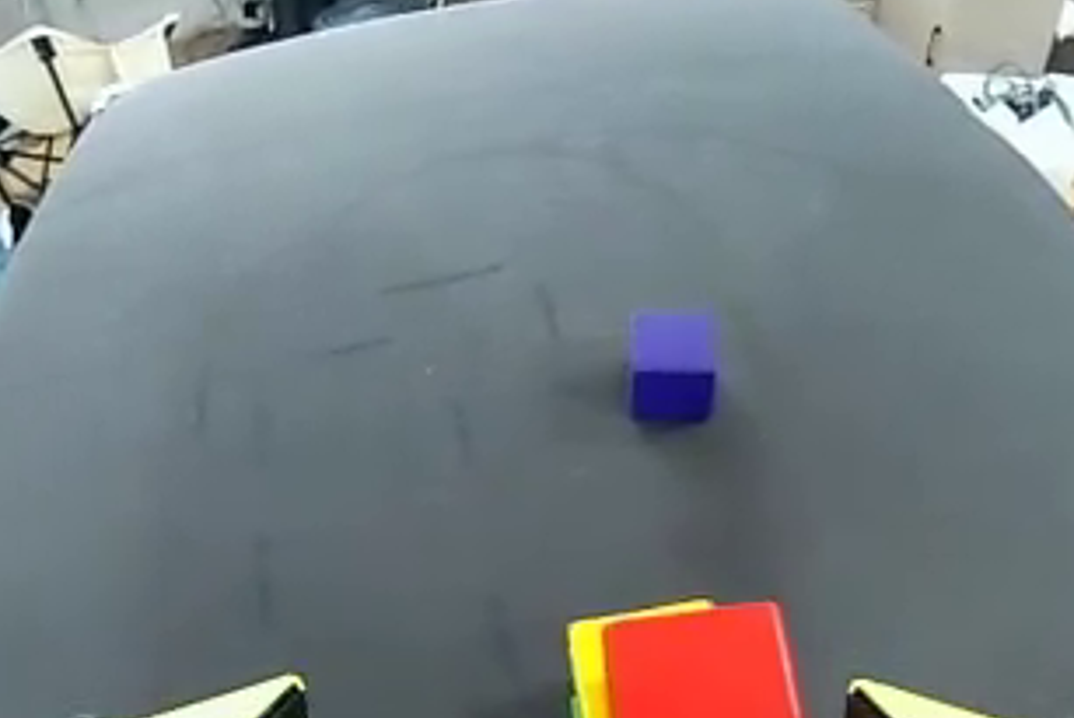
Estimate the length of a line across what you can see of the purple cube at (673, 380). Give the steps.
Actual span ≈ 4.2 cm
Edges: (673, 313), (673, 422)
Span in the image = 422 - 313 = 109 px
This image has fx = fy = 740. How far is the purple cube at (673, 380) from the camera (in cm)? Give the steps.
Depth = focal length × actual span / span in the image = 740 × 4.2 / 109 = 28.5 cm
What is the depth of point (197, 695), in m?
0.223
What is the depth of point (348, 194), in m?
0.393
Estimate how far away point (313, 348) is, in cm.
32.1
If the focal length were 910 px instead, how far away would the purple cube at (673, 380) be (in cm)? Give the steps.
Depth = focal length × actual span / span in the image = 910 × 4.2 / 109 = 35.1 cm
